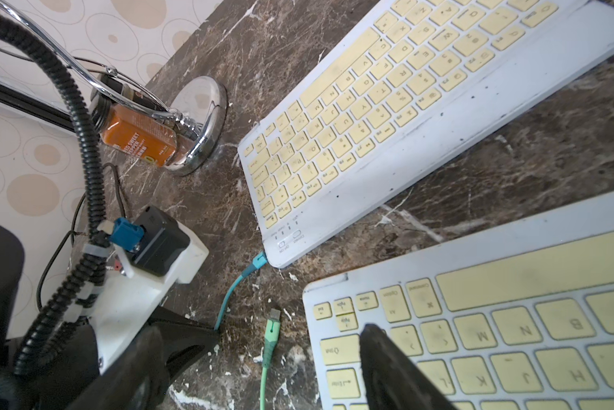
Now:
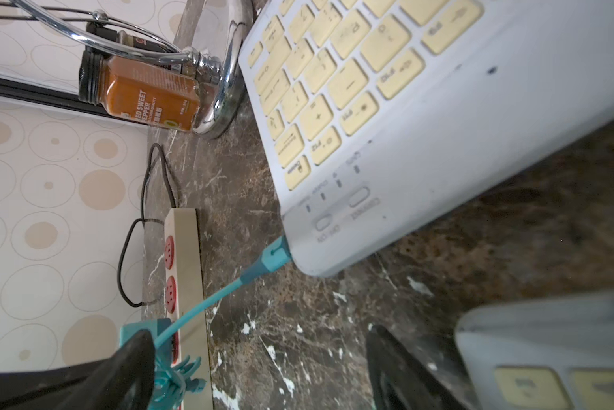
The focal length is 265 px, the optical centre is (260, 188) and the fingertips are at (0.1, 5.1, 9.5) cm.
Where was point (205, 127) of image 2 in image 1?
[175, 167]
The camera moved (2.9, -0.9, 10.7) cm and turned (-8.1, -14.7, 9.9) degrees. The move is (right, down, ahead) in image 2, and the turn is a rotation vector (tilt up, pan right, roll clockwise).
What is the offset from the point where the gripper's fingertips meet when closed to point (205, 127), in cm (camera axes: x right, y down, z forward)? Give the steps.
Same point in image 1: (175, 167)
Lens distortion: small
With the camera's turn undone = (175, 167) rotated by (8.1, 14.7, -9.9) degrees = (239, 139)
Shift in x = 239 − 205 = 34 px
Pixels from centre = 239 − 260 = -21 px
Depth = (focal length × move right − pixels from centre × move ahead) / shift = (265 × 2.9 − (-21) × 10.7) / 34 = (768.5 − (-224.7)) / 34 = 993.2 / 34 = 29.2 cm
Right of the camera ≈ -6.0 cm
Down from the camera ≈ -6.2 cm
From the fingertips = (right, down, depth) − fingertips = (-6.0, -6.2, 29.2) − (0.1, 5.1, 9.5) = (-6.1, -11.3, 19.7) cm
Would closing now pinch that exact spot? no
